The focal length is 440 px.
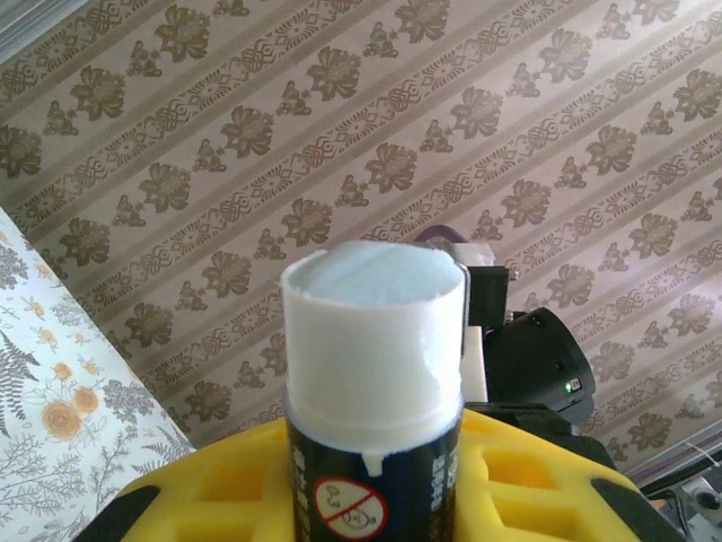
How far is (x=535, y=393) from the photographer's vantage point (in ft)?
0.76

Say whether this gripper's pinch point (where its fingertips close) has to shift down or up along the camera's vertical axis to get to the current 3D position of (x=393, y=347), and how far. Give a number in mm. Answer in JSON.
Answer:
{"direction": "up", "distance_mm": 26}

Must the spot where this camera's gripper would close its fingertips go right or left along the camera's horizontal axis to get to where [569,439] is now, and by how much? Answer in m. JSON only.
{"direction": "right", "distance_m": 0.067}

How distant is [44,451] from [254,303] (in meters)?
0.29

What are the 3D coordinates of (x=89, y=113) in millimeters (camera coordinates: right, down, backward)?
(-358, -206, -566)

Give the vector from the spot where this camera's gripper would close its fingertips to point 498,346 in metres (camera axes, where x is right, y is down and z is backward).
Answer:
(0.072, 0.007, -0.150)

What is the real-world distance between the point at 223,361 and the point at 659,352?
0.65 meters

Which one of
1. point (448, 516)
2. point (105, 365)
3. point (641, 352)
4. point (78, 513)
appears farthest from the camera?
point (641, 352)

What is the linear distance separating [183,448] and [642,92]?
77.3cm

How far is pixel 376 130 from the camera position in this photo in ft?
1.92

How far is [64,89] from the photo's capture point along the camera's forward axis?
55.9 cm

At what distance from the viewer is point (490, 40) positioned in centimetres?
56.7

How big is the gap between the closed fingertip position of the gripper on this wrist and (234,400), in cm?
60.7

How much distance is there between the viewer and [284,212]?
60.0 cm

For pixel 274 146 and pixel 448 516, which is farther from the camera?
pixel 274 146

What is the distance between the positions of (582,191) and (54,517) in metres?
0.70

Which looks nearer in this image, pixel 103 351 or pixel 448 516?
pixel 448 516

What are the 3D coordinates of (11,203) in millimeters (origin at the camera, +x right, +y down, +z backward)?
(-475, -91, -584)

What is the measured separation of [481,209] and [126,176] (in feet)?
1.58

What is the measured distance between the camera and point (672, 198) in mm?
614

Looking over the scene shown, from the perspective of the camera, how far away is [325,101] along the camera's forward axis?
574 millimetres

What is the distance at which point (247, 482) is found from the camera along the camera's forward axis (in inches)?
2.77

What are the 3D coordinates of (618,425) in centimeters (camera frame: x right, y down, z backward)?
(39.7, 24.0, -68.1)

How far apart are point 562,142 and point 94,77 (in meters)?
0.62

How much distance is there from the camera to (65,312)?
51.8 centimetres

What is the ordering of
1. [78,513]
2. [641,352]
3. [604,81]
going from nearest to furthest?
[78,513] < [604,81] < [641,352]

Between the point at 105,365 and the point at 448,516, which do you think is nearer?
the point at 448,516
